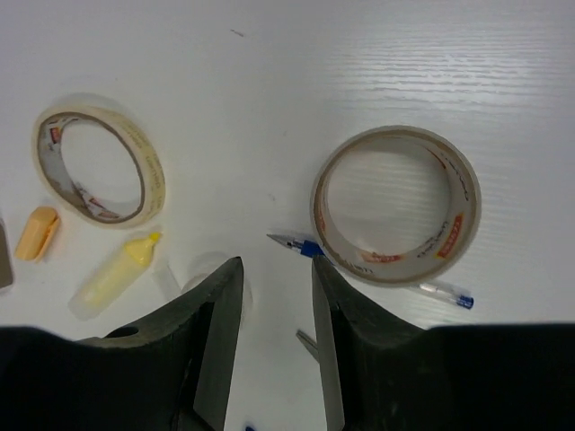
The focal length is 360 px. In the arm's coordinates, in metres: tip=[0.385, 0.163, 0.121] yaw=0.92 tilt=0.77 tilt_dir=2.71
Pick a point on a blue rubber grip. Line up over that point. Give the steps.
Blue rubber grip: at (310, 249)
Spot straight below the gripper: (310, 228)
Error right in the picture ≈ 0.000 m
Error up in the picture ≈ -0.014 m
Picture right, in the arm's axes = (cos(yaw), sin(yaw)) = (cos(0.92), sin(0.92)) = (0.606, 0.796)
Picture up, in the arm's axes = (-sin(yaw), cos(yaw)) = (-0.796, 0.606)
Move = error right × picture right + error up × picture up = 0.000 × (0.606, 0.796) + (-0.014) × (-0.796, 0.606) = (0.011, -0.008) m
Target = tip + move = (0.385, 0.163) + (0.011, -0.008) = (0.396, 0.155) m
Length of the move = √(0.011² + (-0.008)²) = 0.014 m
Already lined up (within 0.02 m)? 0.014 < 0.02, so yes
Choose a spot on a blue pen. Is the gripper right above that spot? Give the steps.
Blue pen: at (442, 291)
Spot straight below the gripper: (310, 228)
Error right in the picture ≈ 0.088 m
Error up in the picture ≈ -0.041 m
Picture right, in the arm's axes = (cos(yaw), sin(yaw)) = (cos(0.92), sin(0.92)) = (0.606, 0.796)
Picture up, in the arm's axes = (-sin(yaw), cos(yaw)) = (-0.796, 0.606)
Move = error right × picture right + error up × picture up = 0.088 × (0.606, 0.796) + (-0.041) × (-0.796, 0.606) = (0.086, 0.045) m
Target = tip + move = (0.385, 0.163) + (0.086, 0.045) = (0.471, 0.208) m
Length of the move = √(0.086² + 0.045²) = 0.097 m
Lined up (within 0.02 m)? 0.097 ≥ 0.02, so no
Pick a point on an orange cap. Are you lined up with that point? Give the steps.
Orange cap: at (42, 224)
Spot straight below the gripper: (310, 228)
Error right in the picture ≈ -0.202 m
Error up in the picture ≈ 0.001 m
Picture right, in the arm's axes = (cos(yaw), sin(yaw)) = (cos(0.92), sin(0.92)) = (0.606, 0.796)
Picture up, in the arm's axes = (-sin(yaw), cos(yaw)) = (-0.796, 0.606)
Move = error right × picture right + error up × picture up = -0.202 × (0.606, 0.796) + 0.001 × (-0.796, 0.606) = (-0.123, -0.160) m
Target = tip + move = (0.385, 0.163) + (-0.123, -0.160) = (0.262, 0.003) m
Length of the move = √((-0.123)² + (-0.160)²) = 0.202 m
Lined up (within 0.02 m)? 0.202 ≥ 0.02, so no
